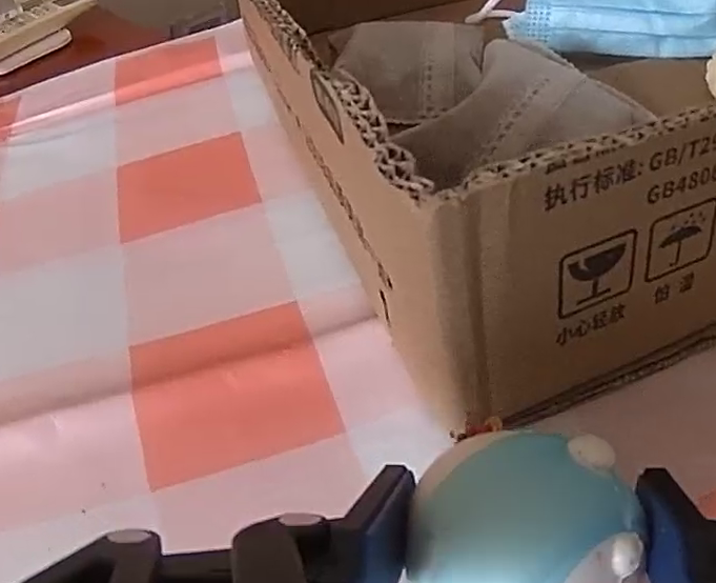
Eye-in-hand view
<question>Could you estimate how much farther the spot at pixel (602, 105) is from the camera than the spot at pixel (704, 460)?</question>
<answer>The extra depth of the spot at pixel (602, 105) over the spot at pixel (704, 460) is 0.058 m.</answer>
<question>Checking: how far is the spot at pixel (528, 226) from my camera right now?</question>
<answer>The spot at pixel (528, 226) has a depth from the camera of 0.152 m.</answer>
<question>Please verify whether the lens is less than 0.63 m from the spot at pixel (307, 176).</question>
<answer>yep</answer>
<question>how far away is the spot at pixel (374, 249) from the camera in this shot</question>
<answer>Relative to the camera, the spot at pixel (374, 249) sits at a depth of 0.198 m.</answer>
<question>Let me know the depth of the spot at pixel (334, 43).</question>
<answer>From the lens, the spot at pixel (334, 43) is about 0.354 m away.</answer>
